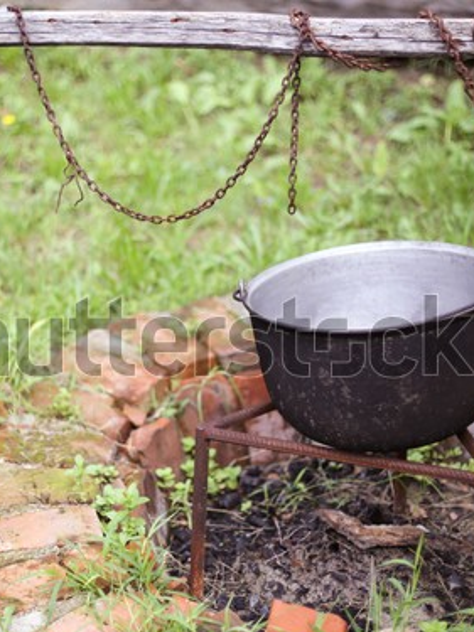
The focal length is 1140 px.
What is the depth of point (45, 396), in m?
3.703
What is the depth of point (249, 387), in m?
3.863
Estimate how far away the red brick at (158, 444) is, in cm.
365.6
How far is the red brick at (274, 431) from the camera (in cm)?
387.7
